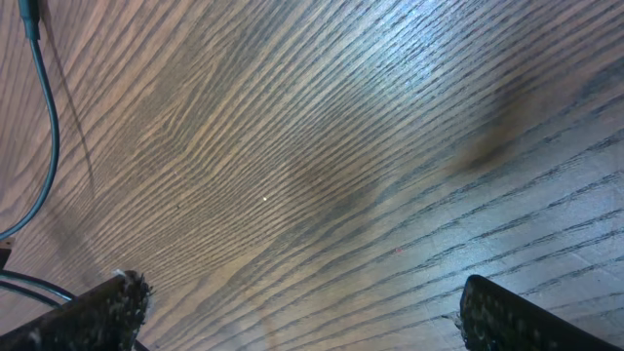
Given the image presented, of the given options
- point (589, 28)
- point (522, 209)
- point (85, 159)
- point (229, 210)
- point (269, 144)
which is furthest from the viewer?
point (85, 159)

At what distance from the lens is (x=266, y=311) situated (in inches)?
8.01

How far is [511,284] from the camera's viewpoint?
13.3 centimetres

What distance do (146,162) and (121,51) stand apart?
0.067 metres

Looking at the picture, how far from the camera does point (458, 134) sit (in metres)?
0.121

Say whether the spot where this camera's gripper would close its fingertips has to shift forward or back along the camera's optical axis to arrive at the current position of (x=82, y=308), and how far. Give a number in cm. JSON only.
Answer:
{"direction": "back", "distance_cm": 2.6}

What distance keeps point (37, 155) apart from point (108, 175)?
8.5 centimetres

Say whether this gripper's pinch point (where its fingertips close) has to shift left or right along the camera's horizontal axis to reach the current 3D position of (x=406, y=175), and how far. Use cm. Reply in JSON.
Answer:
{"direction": "right", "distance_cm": 4.2}

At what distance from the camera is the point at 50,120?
229mm

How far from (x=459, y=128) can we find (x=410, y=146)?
0.064 ft

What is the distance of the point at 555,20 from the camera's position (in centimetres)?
9.9

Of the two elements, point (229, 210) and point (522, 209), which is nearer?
point (522, 209)

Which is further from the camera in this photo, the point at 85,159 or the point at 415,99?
the point at 85,159

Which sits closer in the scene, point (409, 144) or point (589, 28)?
point (589, 28)

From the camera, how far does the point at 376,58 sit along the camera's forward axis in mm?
124

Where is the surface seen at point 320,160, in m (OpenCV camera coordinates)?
(0.005, -0.007, 0.150)

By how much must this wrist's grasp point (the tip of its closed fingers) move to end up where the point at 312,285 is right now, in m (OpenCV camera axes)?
(0.002, 0.028, 0.085)

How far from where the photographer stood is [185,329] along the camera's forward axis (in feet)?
0.825

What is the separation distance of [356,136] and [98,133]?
0.178 metres

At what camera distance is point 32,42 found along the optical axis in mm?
198

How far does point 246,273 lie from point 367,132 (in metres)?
0.121

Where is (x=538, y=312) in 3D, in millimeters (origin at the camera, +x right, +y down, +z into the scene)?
(51, 31, 70)

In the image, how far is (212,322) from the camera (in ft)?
0.766

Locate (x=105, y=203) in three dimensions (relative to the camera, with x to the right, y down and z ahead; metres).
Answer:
(-0.153, 0.022, 0.237)

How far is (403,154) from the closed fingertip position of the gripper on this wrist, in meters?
0.070

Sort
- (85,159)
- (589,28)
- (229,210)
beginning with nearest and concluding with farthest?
1. (589,28)
2. (229,210)
3. (85,159)

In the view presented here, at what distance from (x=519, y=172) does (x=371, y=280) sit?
84mm
